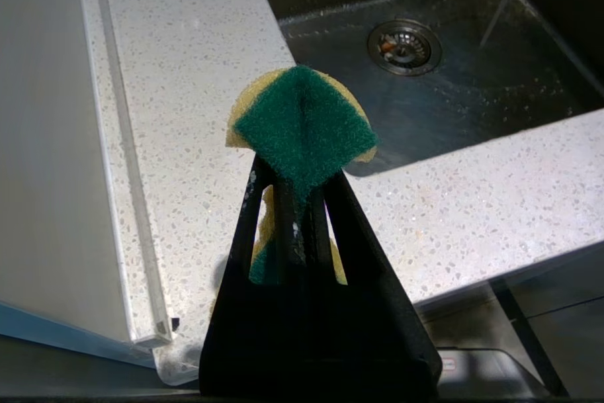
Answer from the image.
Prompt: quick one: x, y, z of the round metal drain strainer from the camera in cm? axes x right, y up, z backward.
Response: (24.1, 20.1, -69.7)

